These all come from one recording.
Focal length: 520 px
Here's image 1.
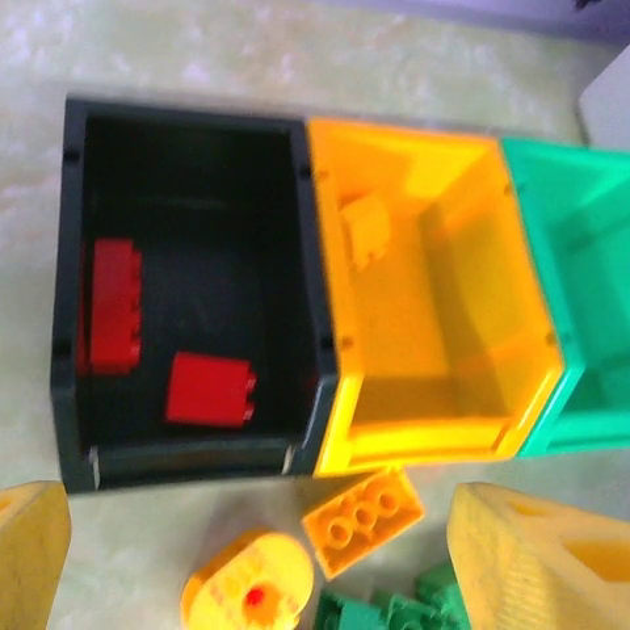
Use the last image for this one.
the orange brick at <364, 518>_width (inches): 1.3
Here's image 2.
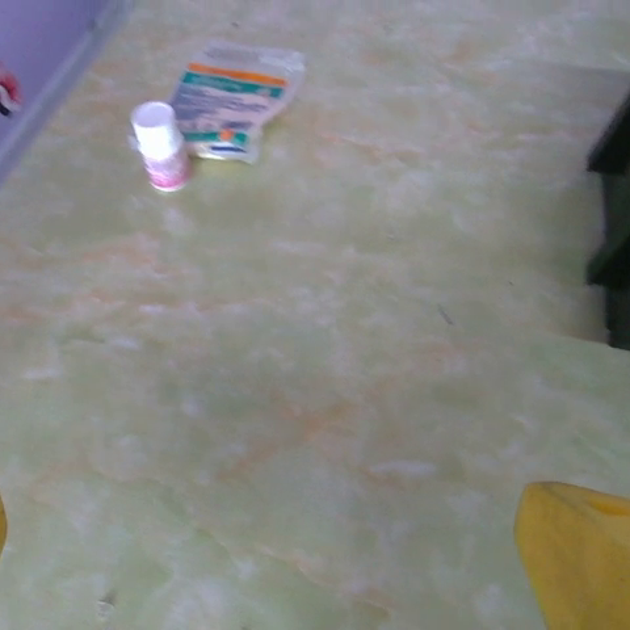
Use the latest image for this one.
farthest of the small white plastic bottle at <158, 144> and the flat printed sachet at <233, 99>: flat printed sachet
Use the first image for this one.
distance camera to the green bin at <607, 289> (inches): 14.0
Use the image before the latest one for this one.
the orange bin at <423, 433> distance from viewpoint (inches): 10.5
